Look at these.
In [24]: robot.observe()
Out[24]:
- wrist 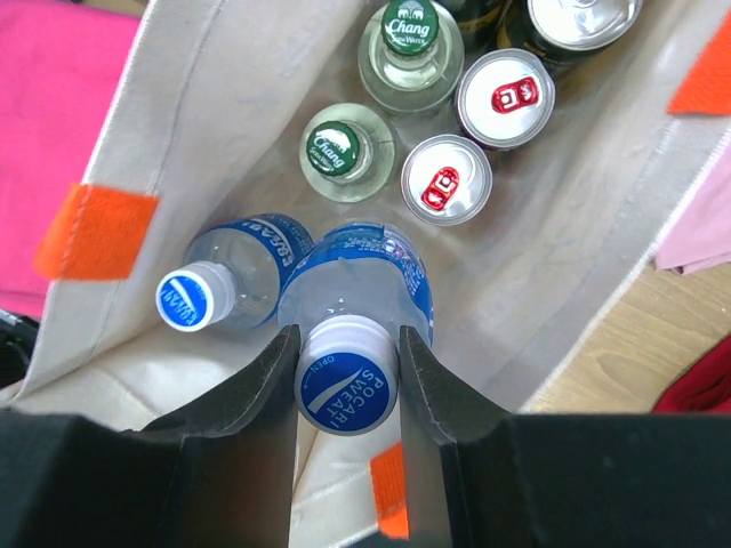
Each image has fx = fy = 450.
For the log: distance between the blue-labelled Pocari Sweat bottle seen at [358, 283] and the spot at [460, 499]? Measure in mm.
100 mm
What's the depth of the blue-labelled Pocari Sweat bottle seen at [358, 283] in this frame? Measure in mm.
151 mm
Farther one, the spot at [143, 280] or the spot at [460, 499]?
the spot at [143, 280]
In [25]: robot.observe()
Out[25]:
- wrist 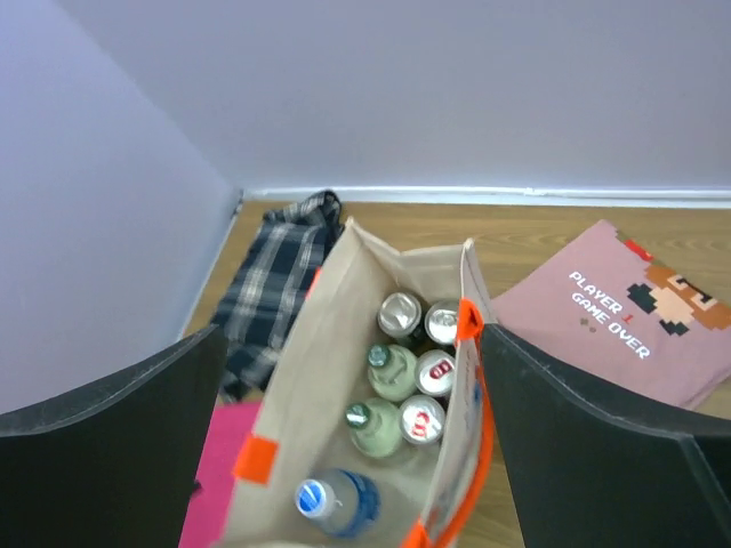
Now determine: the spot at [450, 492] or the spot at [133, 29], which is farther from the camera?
the spot at [133, 29]
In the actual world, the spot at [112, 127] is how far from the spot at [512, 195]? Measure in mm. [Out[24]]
235 mm
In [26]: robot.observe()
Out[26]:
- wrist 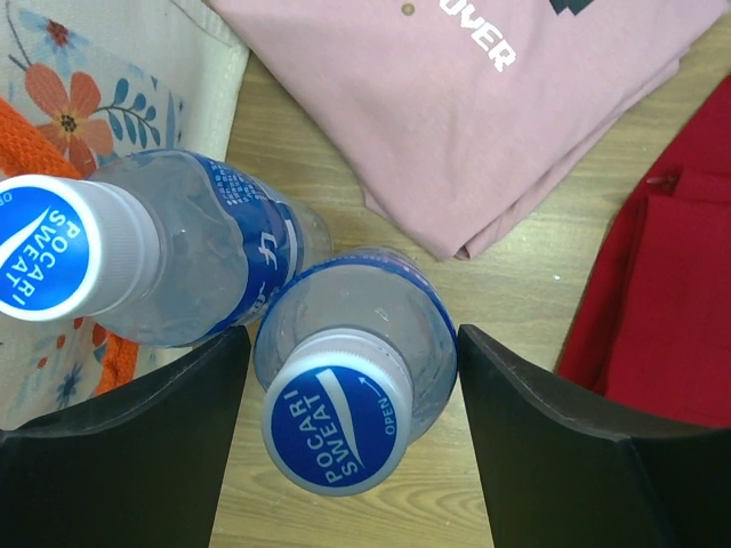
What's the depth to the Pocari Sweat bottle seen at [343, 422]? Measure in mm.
85 mm
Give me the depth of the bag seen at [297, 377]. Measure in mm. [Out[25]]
449 mm
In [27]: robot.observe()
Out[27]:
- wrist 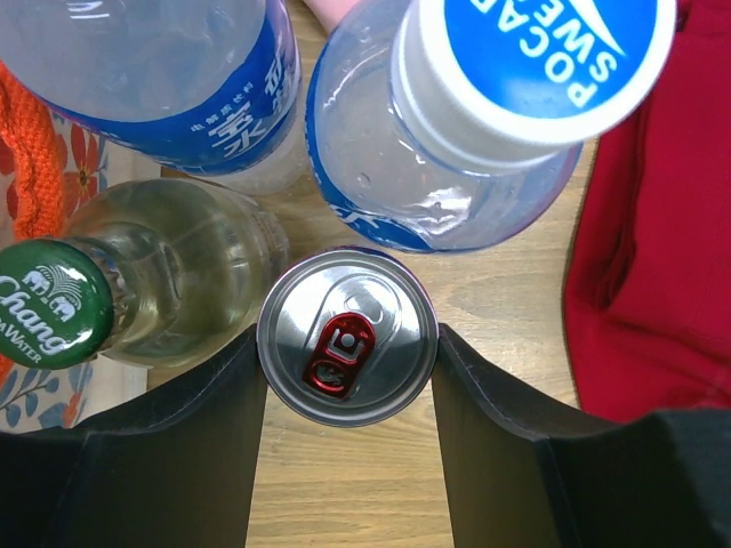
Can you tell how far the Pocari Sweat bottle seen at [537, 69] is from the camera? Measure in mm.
49 mm
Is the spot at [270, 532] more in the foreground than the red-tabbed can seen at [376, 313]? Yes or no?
no
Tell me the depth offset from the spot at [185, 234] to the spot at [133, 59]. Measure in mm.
-45 mm
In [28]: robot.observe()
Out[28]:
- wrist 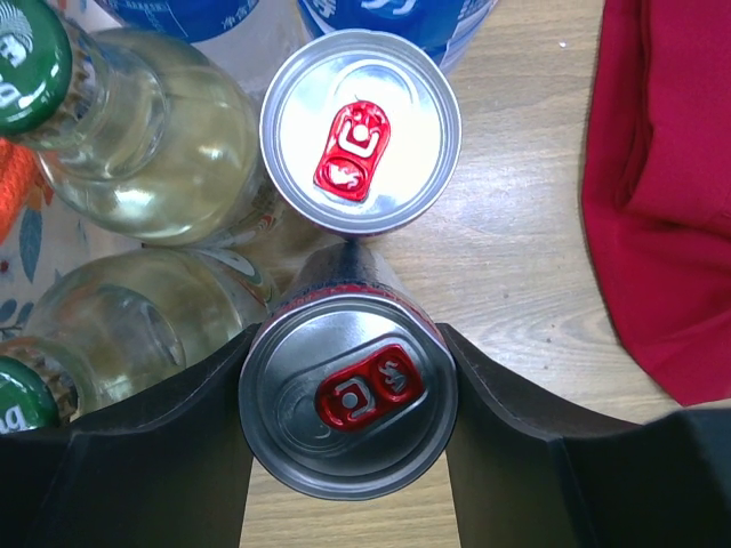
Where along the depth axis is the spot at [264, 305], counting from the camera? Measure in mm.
191 mm
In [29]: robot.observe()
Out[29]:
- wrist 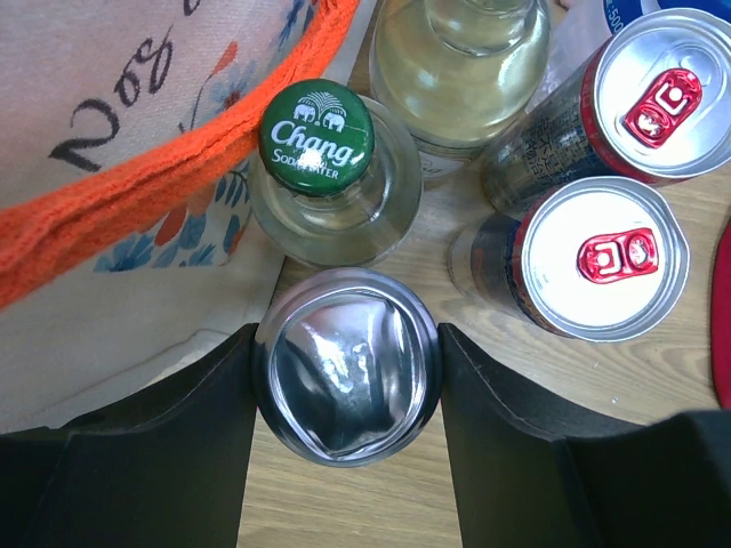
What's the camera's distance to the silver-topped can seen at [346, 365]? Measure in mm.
120 mm
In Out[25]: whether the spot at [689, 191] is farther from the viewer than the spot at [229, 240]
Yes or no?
no
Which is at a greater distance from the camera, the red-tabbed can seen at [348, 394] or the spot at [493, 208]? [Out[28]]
the spot at [493, 208]
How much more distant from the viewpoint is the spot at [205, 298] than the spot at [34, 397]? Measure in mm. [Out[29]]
106 mm
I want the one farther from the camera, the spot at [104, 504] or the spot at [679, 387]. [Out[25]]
the spot at [679, 387]
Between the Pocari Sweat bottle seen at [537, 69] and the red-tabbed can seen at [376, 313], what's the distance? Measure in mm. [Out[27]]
85 mm
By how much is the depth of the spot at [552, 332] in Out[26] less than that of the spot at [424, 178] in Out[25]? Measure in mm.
495 mm
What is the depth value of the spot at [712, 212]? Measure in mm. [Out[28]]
215 mm
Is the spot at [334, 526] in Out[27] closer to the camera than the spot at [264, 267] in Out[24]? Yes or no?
no
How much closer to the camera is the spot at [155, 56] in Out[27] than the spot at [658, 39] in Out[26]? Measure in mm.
166 mm
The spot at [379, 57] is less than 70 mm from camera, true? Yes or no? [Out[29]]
no
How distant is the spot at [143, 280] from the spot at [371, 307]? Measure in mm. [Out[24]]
116 mm
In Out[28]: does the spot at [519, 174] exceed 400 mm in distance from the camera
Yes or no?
no
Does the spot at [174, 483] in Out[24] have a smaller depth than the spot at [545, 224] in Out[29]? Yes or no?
yes
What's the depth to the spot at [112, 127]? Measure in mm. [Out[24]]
150 mm
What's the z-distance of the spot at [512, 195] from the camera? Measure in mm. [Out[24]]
298 mm
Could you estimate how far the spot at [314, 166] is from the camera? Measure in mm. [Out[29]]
98 mm
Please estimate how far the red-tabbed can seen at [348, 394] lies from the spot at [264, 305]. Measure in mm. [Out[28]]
97 mm
